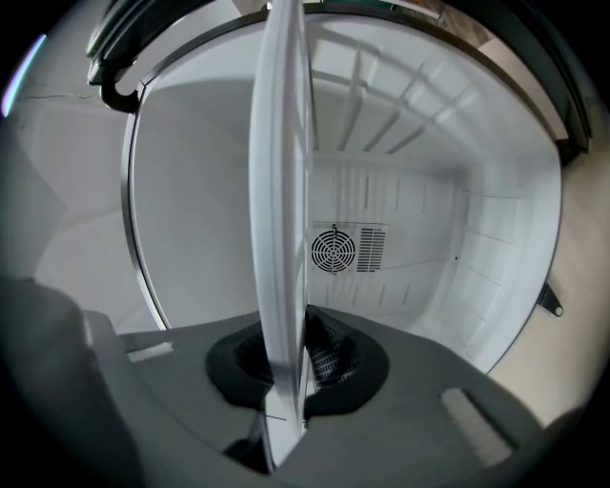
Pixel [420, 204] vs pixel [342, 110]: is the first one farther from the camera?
Yes
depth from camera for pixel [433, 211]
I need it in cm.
Approx. 23.0cm
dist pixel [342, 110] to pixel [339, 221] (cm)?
Approx. 17.5cm
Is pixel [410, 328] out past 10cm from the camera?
Yes
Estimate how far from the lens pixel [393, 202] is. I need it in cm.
Approx. 23.8cm
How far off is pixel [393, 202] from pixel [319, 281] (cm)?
Approx. 21.0cm
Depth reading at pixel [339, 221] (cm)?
Approx. 25.7cm
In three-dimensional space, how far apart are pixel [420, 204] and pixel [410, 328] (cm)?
Approx. 30.9cm
